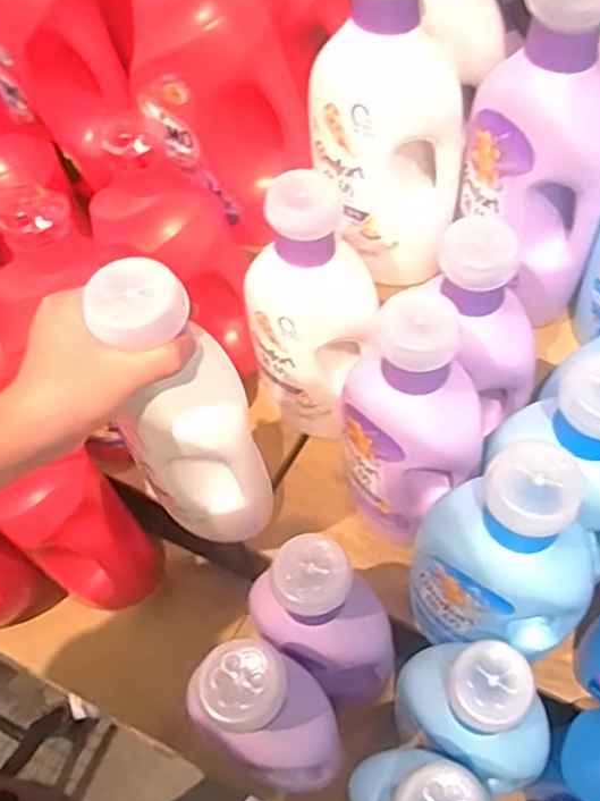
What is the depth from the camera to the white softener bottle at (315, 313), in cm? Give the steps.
Edges: (337, 189), (282, 414)
Physical size across the line of sight ~ 22.8 cm
Apparent size = sqrt((337 - 282)**2 + (414 - 189)**2) = 232 px
Focal length ~ 720 px
Distance = focal length * physical size / apparent size = 720 * 22.8 / 232 = 70.8 cm
